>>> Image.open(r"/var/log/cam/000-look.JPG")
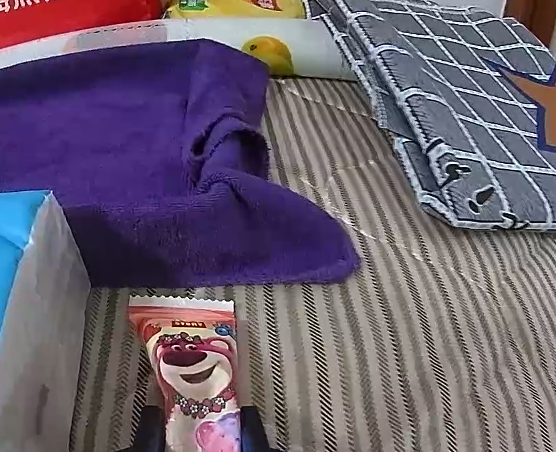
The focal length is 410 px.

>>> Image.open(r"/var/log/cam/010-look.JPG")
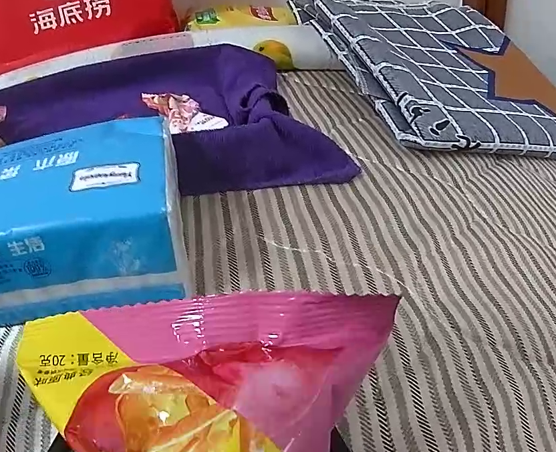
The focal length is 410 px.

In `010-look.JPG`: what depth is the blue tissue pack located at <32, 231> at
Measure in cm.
13.1cm.
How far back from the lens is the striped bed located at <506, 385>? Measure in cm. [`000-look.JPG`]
14.2cm.
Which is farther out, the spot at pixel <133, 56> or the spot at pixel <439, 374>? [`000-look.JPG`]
The spot at pixel <133, 56>.
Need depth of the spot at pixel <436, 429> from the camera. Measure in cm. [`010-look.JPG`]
13.3cm.
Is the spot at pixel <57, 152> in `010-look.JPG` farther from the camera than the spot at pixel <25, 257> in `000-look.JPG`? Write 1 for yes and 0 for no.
1
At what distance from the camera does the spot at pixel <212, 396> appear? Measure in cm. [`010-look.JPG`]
7.8cm.
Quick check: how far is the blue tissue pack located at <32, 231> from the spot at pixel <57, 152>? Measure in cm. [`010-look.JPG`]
5.0cm.
